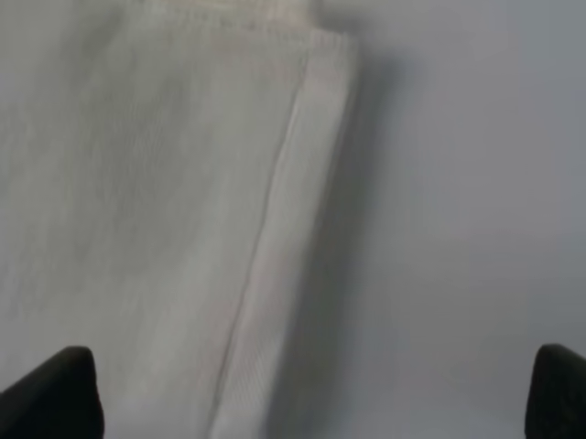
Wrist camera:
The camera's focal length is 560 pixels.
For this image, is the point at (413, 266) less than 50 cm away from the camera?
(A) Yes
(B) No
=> A
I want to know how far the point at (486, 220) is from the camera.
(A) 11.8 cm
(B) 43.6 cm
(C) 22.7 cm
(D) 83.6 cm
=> C
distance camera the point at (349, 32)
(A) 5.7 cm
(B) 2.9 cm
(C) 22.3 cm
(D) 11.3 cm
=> C
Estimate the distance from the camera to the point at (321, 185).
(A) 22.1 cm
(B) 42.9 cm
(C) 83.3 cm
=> A
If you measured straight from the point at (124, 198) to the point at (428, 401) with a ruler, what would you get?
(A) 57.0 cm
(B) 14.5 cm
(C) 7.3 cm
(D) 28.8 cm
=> B
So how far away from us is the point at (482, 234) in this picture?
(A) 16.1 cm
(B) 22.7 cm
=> B
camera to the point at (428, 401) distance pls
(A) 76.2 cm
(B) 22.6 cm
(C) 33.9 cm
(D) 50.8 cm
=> B
